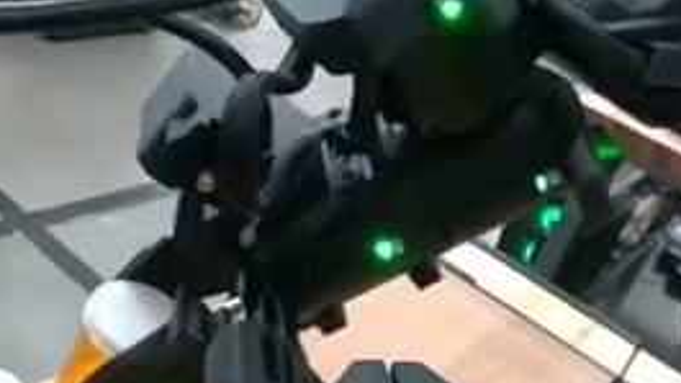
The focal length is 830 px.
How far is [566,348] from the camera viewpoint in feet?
1.875

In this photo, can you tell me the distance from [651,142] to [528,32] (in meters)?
1.430

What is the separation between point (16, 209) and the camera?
2219 mm

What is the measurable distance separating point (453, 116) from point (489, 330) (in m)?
0.332

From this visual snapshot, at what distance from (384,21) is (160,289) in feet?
0.493

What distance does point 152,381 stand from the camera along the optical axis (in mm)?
313

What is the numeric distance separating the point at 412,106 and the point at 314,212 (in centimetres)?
5.6

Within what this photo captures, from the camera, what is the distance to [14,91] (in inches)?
110.76

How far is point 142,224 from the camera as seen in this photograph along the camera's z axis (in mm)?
2343

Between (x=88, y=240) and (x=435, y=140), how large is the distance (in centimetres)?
206.3

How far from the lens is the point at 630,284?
2.521 meters

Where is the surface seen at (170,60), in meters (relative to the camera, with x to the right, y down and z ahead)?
(-0.696, -0.531, 3.448)

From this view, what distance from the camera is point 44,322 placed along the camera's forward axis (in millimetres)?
1865

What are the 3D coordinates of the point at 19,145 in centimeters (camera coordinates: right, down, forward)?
(-97.4, -13.7, 251.7)

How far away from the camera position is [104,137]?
8.910ft

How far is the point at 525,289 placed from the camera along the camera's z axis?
886mm

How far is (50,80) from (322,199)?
2.884 metres

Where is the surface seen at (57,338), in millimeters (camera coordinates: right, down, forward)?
(-636, 330, 1837)
